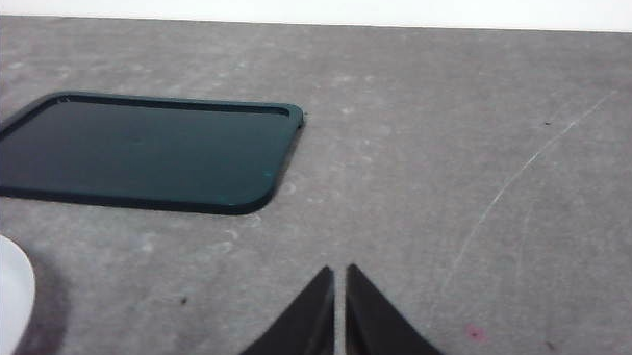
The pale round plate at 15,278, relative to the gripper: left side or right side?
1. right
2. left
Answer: 2
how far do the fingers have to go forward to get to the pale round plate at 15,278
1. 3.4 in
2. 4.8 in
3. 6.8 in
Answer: 2
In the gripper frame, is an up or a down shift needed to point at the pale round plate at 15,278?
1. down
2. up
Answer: 1
